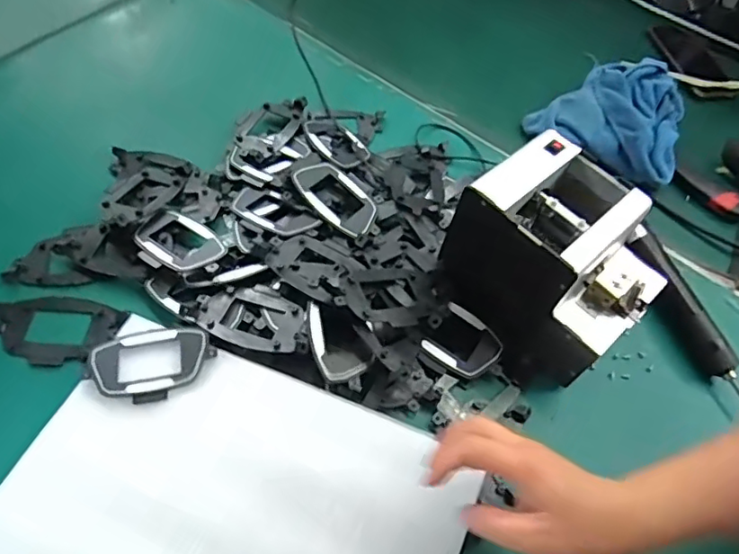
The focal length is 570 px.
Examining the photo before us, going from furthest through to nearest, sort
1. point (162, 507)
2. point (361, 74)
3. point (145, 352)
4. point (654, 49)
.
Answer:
point (654, 49), point (361, 74), point (145, 352), point (162, 507)

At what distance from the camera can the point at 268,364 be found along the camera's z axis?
0.514 meters

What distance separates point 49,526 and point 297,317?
0.255 m

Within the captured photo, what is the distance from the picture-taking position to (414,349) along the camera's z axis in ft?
1.775

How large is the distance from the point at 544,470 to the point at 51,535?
0.362 meters

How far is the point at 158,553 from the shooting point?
0.435 m

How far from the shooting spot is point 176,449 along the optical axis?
47.7cm

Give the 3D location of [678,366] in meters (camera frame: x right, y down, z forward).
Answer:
(0.320, 0.093, 0.590)

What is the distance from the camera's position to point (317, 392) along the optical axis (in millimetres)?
498

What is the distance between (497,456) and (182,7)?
780 mm

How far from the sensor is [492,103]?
111.5cm

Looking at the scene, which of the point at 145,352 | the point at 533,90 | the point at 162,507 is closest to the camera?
the point at 162,507

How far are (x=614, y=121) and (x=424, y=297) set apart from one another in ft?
1.270

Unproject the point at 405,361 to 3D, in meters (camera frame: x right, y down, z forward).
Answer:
(0.033, 0.078, 0.523)

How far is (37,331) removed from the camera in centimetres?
53.5

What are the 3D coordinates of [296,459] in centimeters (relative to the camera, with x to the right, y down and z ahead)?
(-6.1, 15.3, 47.8)

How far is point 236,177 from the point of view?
0.650 metres

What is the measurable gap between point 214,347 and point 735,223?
0.640m

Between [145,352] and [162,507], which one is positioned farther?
[145,352]

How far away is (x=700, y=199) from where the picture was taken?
28.69 inches

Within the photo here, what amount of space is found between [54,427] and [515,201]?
438mm

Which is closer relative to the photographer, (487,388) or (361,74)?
(487,388)
